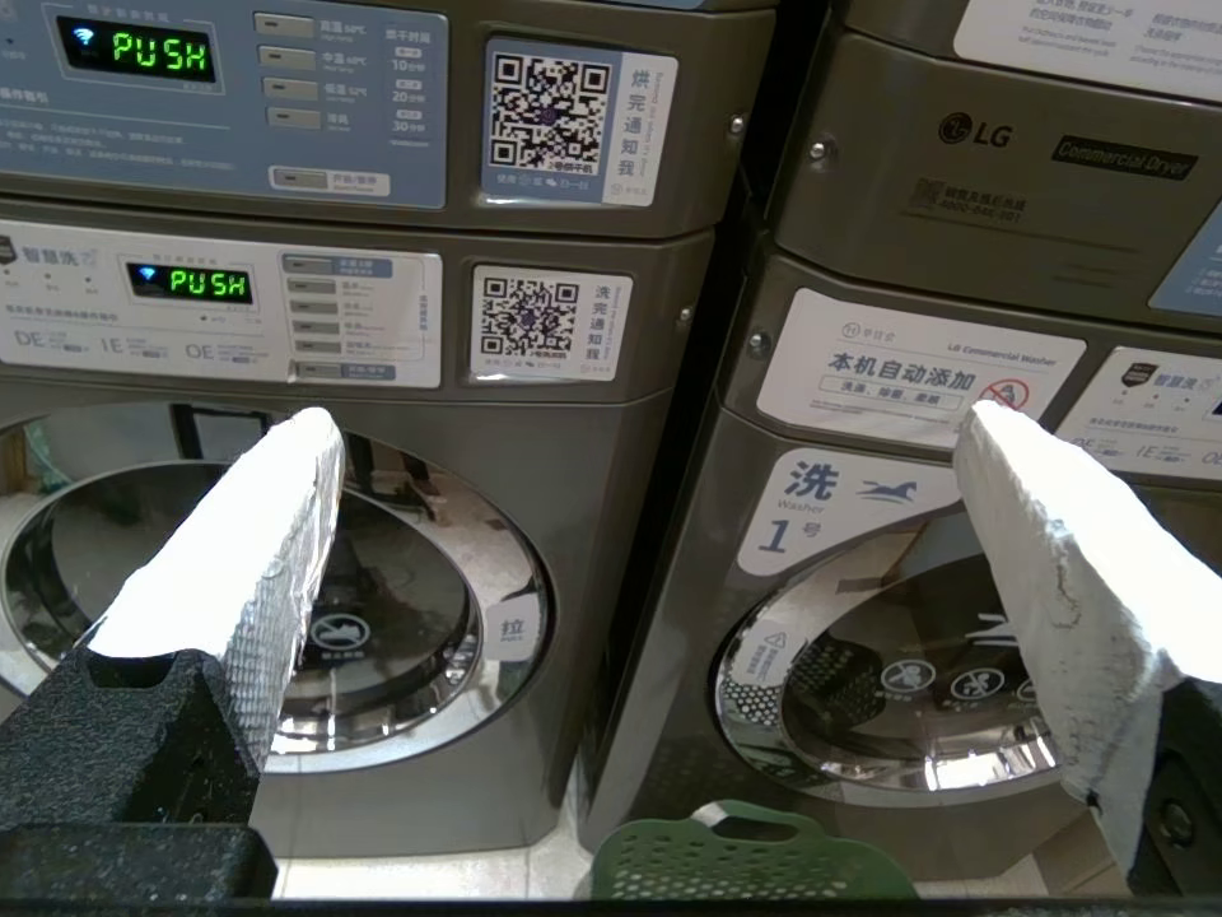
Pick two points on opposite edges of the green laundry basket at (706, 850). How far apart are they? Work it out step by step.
Physical span: about 33.6 cm
Endpoints: (598, 850), (877, 850)
Span in the image = 877 - 598 = 279 px
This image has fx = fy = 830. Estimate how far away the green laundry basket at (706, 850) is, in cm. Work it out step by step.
Distance from the camera = focal length * physical span / span in the image = 830 * 33.6 / 279 = 100.0 cm
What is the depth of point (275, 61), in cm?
41.8
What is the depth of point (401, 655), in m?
0.842
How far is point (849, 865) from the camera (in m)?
1.010
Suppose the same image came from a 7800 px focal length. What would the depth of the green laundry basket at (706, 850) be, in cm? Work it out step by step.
Distance from the camera = focal length * physical span / span in the image = 7800 * 33.6 / 279 = 939.4 cm
